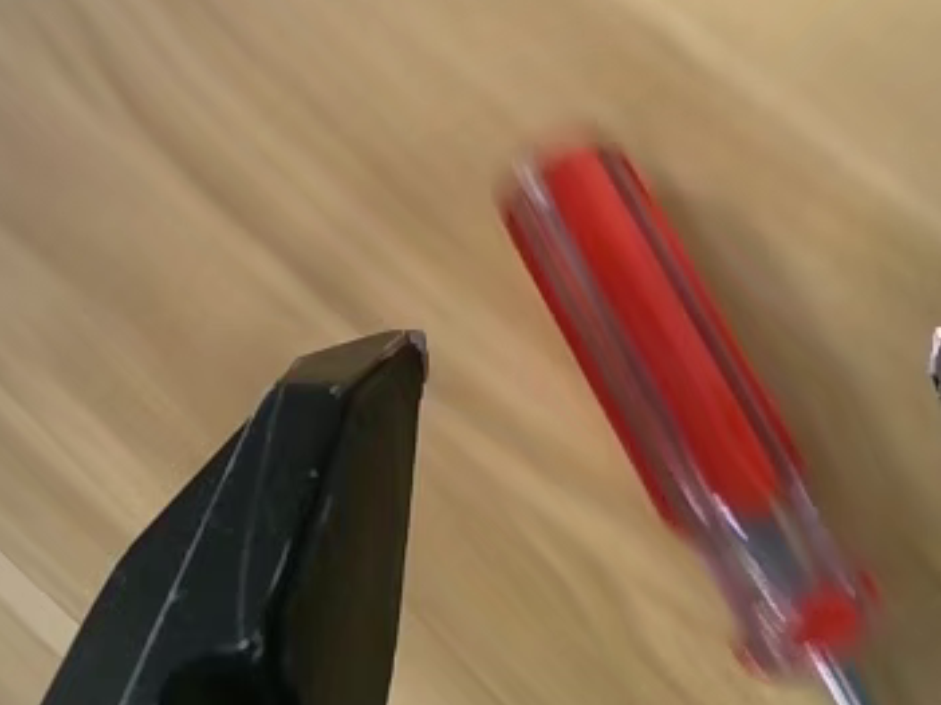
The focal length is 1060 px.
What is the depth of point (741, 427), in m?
0.151
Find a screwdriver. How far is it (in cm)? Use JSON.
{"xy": [709, 443], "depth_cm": 15.0}
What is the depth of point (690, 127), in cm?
19.4
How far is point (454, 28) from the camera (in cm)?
19.9
